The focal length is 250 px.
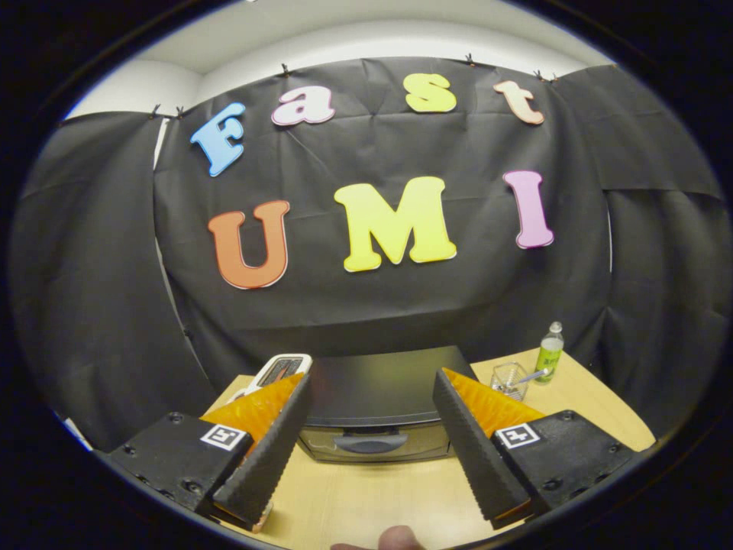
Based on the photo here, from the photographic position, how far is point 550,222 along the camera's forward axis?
2.260ft

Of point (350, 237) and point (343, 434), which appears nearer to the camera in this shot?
point (343, 434)

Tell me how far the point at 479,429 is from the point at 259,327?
84.0cm

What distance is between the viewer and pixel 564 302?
721 mm

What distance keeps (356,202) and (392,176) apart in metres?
0.150

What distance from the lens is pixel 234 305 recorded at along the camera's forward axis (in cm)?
78.1

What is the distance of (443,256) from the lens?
2.418ft

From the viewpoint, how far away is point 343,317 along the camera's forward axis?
0.769 metres

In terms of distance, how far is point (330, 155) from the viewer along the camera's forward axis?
71.8 cm

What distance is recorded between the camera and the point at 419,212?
0.728 m

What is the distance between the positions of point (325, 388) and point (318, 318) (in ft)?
1.236

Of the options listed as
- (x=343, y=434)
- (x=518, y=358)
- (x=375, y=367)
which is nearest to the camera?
(x=343, y=434)

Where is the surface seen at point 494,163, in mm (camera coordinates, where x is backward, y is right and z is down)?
(-682, 437, -445)

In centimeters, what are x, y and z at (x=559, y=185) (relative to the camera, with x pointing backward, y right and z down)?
(-65.8, 73.4, -40.2)

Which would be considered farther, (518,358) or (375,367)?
(518,358)

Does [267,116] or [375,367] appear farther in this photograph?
[267,116]

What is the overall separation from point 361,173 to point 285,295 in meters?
0.514

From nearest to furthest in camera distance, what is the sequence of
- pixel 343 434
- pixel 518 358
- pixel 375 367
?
1. pixel 343 434
2. pixel 375 367
3. pixel 518 358

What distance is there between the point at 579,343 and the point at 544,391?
1.799ft

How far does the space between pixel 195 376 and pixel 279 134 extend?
45.81 inches

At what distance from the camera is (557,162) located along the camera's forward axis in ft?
2.088

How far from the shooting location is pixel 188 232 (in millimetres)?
760

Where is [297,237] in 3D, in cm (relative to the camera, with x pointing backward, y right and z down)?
(-75.2, -21.9, -13.8)
